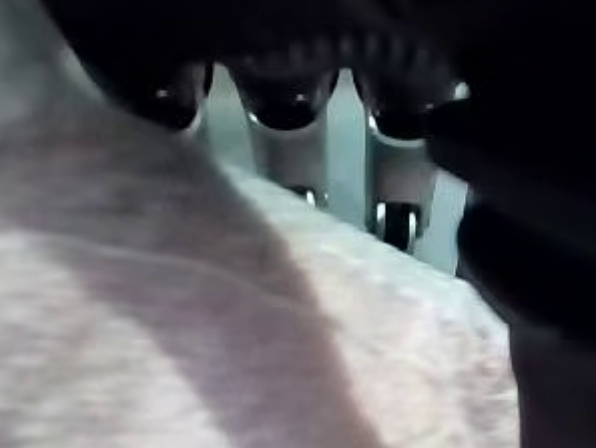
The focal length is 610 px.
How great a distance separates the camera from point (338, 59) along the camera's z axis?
0.092 metres

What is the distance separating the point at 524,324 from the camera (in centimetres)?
6.3

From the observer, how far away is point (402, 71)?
3.90 inches

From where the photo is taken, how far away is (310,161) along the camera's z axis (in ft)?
0.429

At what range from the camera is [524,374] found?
0.068 meters

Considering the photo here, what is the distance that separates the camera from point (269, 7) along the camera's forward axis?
3.25 inches

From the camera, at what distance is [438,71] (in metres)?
0.098

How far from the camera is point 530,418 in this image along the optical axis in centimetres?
7.0

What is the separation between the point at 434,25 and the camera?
0.218 feet
